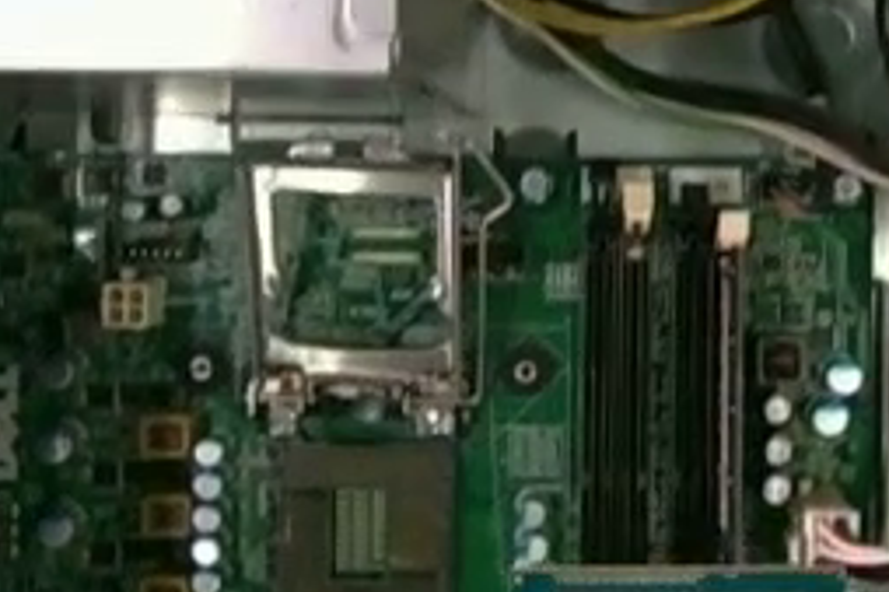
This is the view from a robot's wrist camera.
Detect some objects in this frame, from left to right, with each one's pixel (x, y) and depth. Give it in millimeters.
1. black RAM module: [614, 453]; 316 mm
2. black RAM module: [694, 485]; 313 mm

